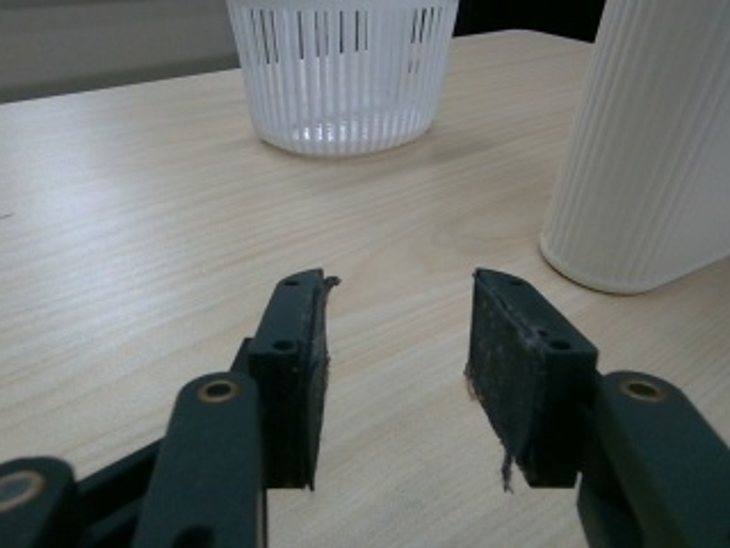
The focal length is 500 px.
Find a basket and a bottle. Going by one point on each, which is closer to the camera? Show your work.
Basket: pixel (341, 69), depth ≈ 27.2 cm
Bottle: pixel (680, 138), depth ≈ 17.1 cm
Comparison: 17.1 < 27.2
Closer to the camera: bottle
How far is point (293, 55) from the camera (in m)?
0.270
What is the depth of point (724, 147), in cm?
17.6
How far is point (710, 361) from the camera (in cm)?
17.7
